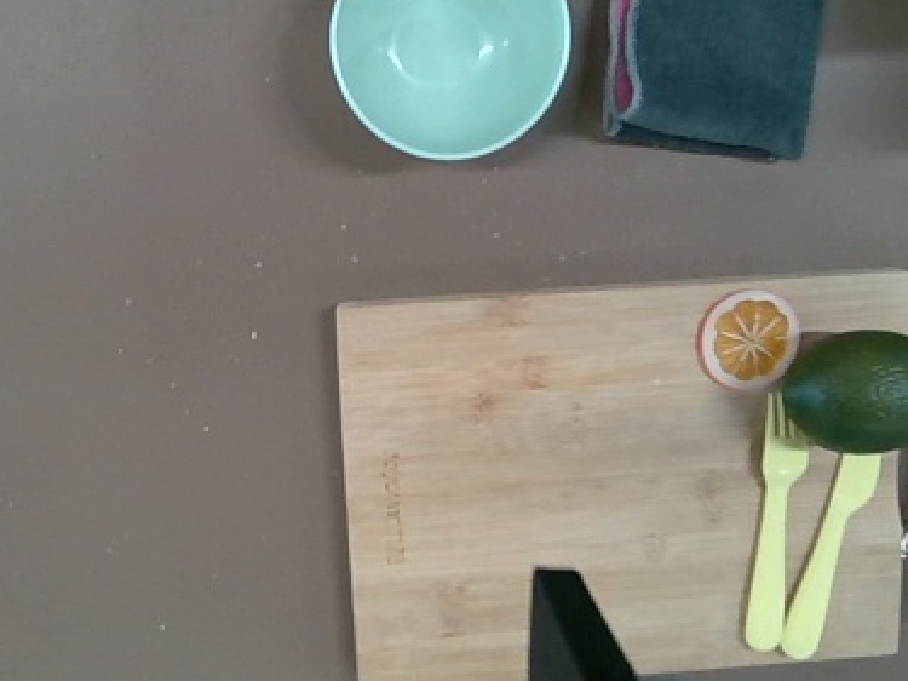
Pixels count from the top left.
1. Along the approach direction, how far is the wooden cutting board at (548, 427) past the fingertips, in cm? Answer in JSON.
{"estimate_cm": 36.7}
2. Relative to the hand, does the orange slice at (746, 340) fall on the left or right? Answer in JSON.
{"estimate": "right"}
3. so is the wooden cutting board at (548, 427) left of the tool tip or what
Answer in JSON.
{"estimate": false}
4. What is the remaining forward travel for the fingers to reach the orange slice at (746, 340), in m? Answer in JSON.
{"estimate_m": 0.362}
